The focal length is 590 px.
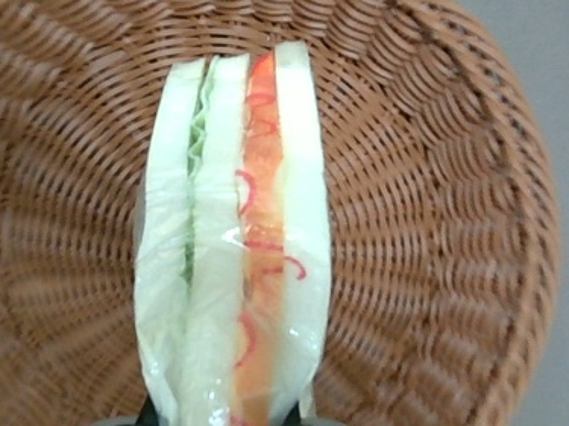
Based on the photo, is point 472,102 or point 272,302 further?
point 472,102

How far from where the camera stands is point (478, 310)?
0.885 feet

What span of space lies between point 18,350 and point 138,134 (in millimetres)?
123

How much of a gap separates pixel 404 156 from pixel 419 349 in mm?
95

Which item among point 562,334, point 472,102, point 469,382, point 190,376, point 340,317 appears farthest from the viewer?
point 562,334

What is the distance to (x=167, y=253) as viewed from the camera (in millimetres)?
160

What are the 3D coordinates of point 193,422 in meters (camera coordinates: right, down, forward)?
(-0.021, 0.049, 0.138)

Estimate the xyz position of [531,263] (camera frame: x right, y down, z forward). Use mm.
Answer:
(103, 21, 246)

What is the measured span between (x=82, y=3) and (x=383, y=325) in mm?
202

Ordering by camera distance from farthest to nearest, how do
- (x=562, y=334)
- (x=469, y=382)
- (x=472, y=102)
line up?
1. (x=562, y=334)
2. (x=469, y=382)
3. (x=472, y=102)

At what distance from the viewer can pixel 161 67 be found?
27.3cm

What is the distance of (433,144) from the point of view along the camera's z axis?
280 millimetres

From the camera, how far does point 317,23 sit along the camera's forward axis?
0.876ft

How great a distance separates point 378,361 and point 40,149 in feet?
0.640

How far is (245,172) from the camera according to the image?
0.557 ft

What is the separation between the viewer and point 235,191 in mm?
167

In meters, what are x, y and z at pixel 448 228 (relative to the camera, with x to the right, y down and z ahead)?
(0.079, 0.007, 0.286)

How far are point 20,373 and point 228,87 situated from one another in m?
0.190

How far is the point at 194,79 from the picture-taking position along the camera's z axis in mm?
191

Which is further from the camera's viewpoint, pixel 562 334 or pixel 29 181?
pixel 562 334

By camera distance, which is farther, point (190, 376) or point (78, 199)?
point (78, 199)

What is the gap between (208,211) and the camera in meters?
0.164

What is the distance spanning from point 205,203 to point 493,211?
14.8cm
